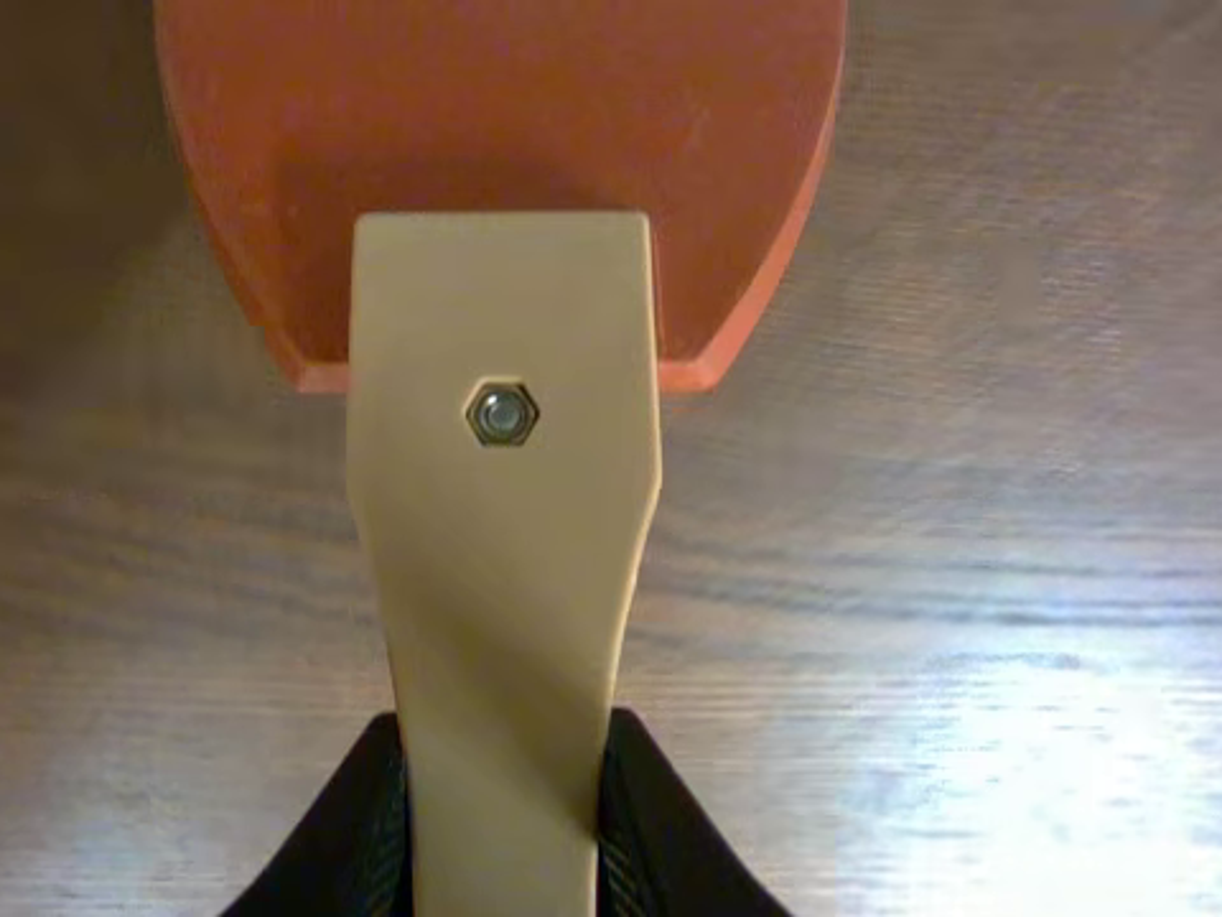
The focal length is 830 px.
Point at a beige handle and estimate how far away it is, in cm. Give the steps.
Pixel: (500, 296)
Endpoints: (372, 564), (637, 564)
Size in pixels = 637 - 372 = 265 px
Real size ≈ 2.7 cm
Depth = focal length * real size / size in pixels = 830 * 2.7 / 265 = 8.5 cm
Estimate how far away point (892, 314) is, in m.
0.16
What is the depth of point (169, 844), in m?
0.17
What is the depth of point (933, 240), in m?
0.16
